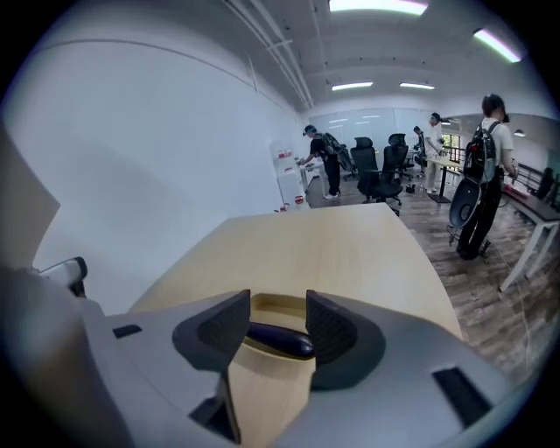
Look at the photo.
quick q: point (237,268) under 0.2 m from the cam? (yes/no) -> no
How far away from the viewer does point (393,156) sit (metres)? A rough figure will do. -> 1.39 m
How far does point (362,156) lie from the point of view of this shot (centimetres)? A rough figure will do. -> 152 cm
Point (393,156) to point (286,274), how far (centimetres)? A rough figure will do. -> 220 cm
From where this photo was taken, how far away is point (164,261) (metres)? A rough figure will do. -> 0.50 m
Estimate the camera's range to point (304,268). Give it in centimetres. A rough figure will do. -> 35 cm
